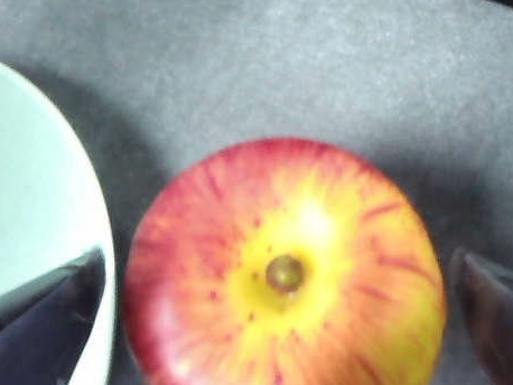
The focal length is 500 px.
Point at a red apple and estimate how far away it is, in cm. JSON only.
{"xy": [363, 234], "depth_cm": 9.7}
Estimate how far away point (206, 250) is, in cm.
10.0
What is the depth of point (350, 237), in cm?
9.7
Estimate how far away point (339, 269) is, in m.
0.096
